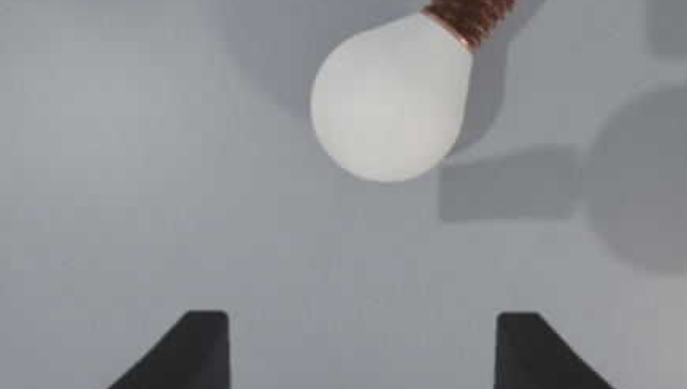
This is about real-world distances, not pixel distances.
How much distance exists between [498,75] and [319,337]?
0.462 ft

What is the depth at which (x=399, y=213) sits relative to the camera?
0.22 metres

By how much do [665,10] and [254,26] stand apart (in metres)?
0.17

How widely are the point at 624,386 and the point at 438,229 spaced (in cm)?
11.5

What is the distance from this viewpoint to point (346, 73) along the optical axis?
16.2cm

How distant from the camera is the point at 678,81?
0.673 feet

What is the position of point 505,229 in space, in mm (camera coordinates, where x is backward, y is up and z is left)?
(-224, -15, -72)

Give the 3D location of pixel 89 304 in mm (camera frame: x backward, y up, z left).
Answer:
(-240, -47, 112)

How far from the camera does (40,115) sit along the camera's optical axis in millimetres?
219

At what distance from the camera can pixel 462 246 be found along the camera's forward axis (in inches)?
8.94

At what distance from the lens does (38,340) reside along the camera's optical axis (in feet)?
0.80

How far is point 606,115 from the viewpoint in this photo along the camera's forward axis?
0.689 feet

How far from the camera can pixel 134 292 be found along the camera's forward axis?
0.24 meters
